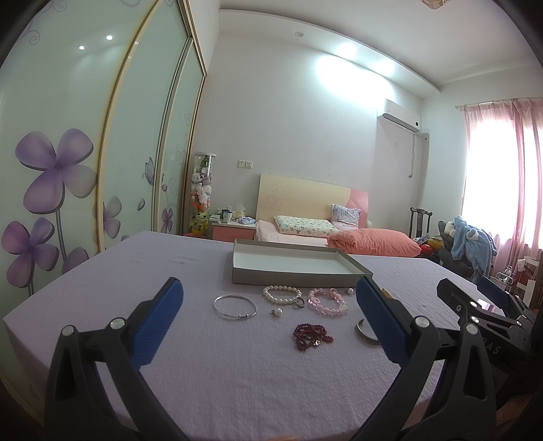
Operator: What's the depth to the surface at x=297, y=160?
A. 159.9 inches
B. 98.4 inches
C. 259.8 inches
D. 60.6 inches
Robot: B
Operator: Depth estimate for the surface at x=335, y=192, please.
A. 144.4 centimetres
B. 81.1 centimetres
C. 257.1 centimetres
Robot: C
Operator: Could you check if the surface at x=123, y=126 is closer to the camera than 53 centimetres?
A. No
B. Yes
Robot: A
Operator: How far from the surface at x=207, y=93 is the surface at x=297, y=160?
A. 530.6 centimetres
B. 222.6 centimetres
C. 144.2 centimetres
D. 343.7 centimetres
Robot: C
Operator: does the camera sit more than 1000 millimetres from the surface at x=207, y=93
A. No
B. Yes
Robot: B
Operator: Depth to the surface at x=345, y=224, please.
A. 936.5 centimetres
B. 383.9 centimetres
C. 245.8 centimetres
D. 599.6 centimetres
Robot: C
